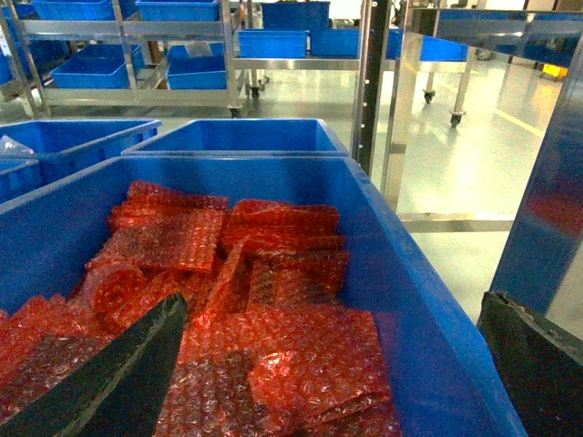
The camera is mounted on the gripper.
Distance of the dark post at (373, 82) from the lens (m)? It's about 0.753 metres away.
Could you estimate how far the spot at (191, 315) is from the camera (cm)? 31.7 centimetres, roughly.
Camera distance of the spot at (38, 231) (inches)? The spot at (38, 231) sits about 13.6 inches away.
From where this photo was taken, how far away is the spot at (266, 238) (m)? It's roughly 0.428 metres from the lens.
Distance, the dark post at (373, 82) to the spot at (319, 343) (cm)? Straight line: 63.6 centimetres.
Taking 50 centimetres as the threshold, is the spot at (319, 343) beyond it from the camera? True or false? false
